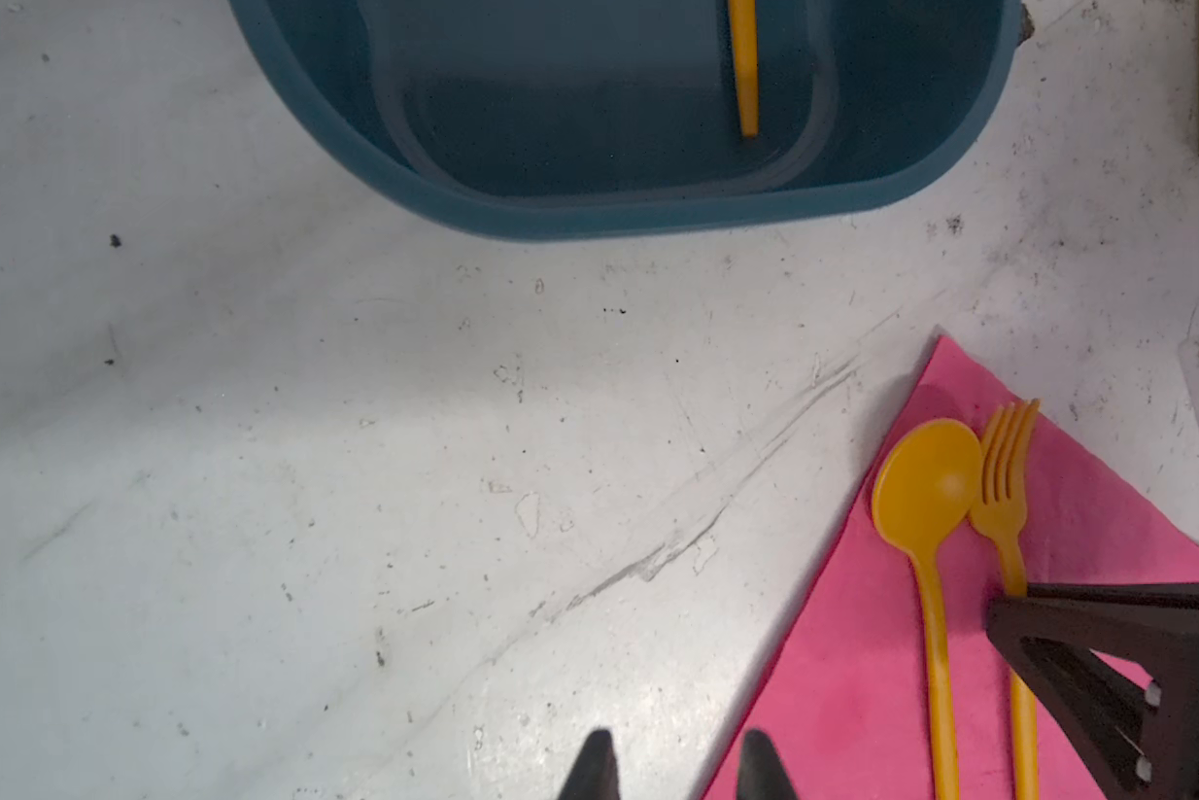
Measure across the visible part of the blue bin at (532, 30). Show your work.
Actual span ≈ 15.7 cm
Edges: (244, 30), (1018, 30)
Span in pixels = 1018 - 244 = 774 px
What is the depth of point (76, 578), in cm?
15.9
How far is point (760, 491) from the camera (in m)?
0.212
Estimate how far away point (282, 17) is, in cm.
11.3
